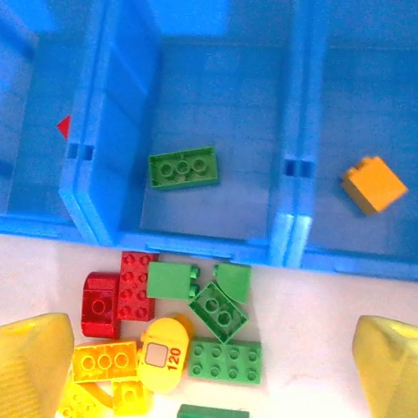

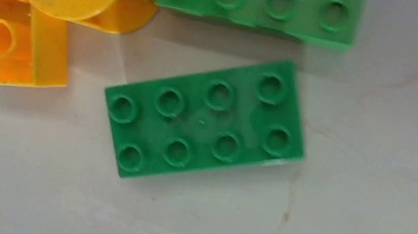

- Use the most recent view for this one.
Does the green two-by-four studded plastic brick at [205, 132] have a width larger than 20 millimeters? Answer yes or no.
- yes
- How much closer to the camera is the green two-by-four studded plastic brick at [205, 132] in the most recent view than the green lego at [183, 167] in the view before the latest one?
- 203 millimeters
